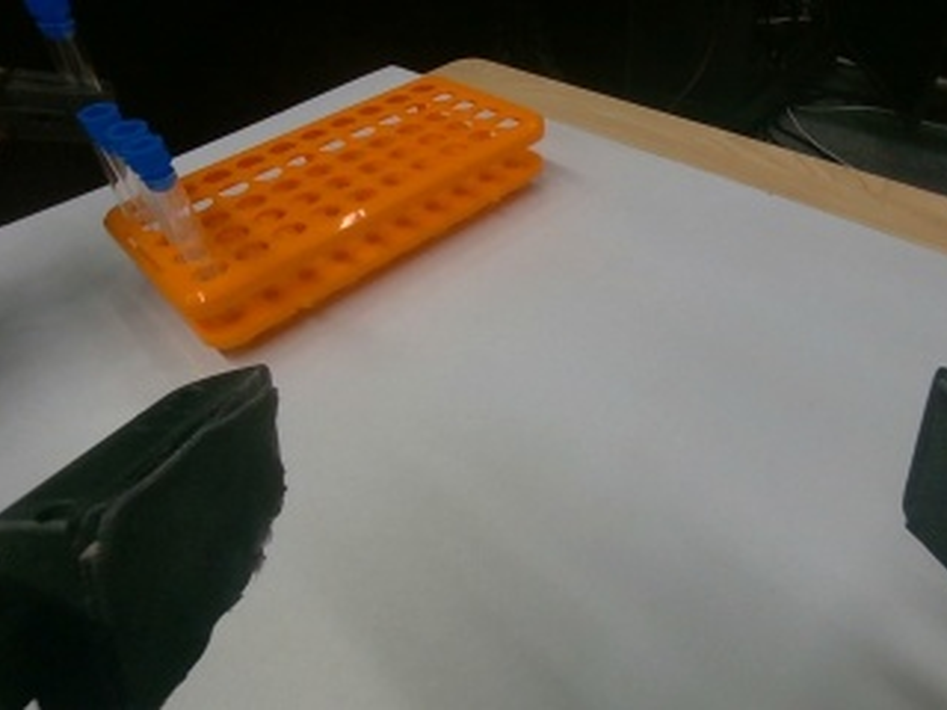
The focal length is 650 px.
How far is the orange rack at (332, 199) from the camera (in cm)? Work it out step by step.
Physical size ~ 24.0 cm
Edges: (157, 287), (533, 112)
Apparent size = sqrt((533 - 157)**2 + (287 - 112)**2) = 415 px
Distance from the camera = focal length * physical size / apparent size = 650 * 24.0 / 415 = 37.6 cm
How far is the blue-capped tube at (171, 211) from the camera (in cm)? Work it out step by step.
Physical size ~ 6.8 cm
Edges: (138, 137), (201, 277)
Apparent size = sqrt((201 - 138)**2 + (277 - 137)**2) = 154 px
Distance from the camera = focal length * physical size / apparent size = 650 * 6.8 / 154 = 28.7 cm
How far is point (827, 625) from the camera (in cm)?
21.8
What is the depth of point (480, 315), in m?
0.348
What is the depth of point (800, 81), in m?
1.824
